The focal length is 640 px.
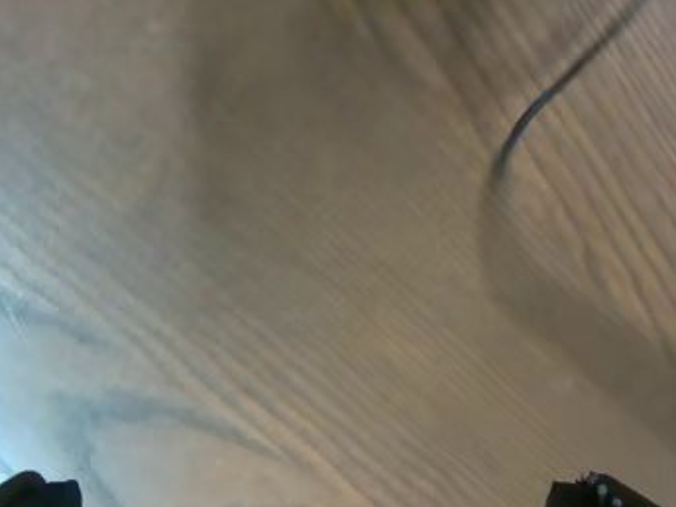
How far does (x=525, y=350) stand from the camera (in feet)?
1.184

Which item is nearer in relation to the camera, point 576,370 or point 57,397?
point 57,397

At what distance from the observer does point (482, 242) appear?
340 millimetres

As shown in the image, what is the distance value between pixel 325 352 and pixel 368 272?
0.045m

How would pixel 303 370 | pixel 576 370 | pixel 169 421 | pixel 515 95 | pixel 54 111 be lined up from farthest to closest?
pixel 576 370, pixel 515 95, pixel 303 370, pixel 169 421, pixel 54 111

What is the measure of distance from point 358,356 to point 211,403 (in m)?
0.077

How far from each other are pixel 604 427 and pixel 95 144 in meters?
0.331

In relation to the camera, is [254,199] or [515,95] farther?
[515,95]

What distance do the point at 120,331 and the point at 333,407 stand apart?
0.112 meters

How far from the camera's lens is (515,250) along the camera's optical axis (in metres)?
0.349

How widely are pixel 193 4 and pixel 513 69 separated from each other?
16.2cm

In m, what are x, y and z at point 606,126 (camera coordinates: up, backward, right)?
(0.069, -0.359, 0.147)

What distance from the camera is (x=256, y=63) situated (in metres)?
0.284

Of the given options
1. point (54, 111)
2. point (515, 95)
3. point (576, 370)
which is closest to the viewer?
point (54, 111)

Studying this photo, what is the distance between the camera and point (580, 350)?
37.6 cm

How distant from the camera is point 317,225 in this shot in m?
0.304

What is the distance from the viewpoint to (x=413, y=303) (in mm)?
330

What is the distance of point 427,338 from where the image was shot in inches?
13.24

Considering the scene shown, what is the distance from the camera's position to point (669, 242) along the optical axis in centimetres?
38.9

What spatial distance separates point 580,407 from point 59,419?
0.951 feet

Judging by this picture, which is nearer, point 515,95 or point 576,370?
point 515,95

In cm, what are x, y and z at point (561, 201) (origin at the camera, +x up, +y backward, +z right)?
(2.8, -35.5, 12.2)

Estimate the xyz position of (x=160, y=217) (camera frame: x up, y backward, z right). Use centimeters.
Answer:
(1.6, -27.7, -7.8)
